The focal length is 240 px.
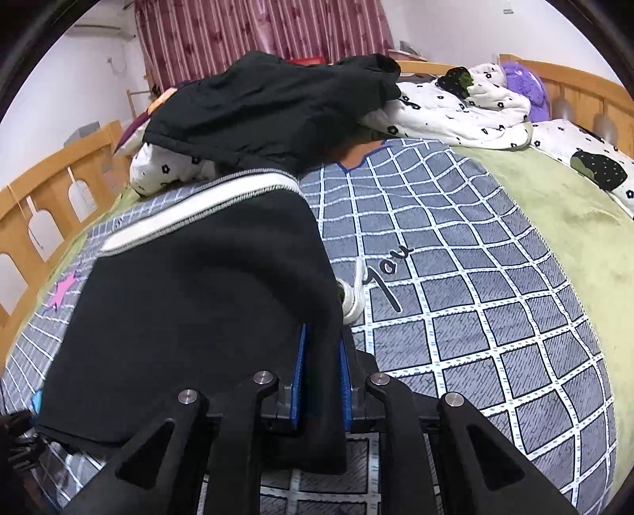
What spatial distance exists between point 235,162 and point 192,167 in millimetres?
222

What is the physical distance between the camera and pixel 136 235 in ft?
0.674

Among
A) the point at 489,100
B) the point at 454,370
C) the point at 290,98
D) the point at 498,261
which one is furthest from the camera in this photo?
the point at 489,100

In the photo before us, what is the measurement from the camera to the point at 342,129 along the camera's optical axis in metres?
0.402

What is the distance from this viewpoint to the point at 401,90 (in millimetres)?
673

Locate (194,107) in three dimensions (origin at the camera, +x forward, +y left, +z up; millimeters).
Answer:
(391, 277, 354)

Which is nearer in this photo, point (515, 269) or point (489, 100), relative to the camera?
point (515, 269)

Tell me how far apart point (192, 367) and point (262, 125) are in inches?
15.73

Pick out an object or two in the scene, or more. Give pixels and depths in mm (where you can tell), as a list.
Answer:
- purple plush toy [522,87]
- white flower-print quilt [455,106]: 591 mm
- wooden bed rail [43,202]
- black garment [277,106]: 360 mm
- white drawstring [352,297]: 177 mm

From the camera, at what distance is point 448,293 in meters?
0.172

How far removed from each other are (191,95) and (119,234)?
42.7 cm

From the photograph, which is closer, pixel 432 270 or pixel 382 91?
pixel 432 270

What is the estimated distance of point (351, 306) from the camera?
17.5 cm

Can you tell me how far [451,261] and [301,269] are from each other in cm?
13.9

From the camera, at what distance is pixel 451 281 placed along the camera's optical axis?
0.180 meters

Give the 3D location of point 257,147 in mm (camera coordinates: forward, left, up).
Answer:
(368, 108, 206)

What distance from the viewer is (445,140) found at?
1.520ft

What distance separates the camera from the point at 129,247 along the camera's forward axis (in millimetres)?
196
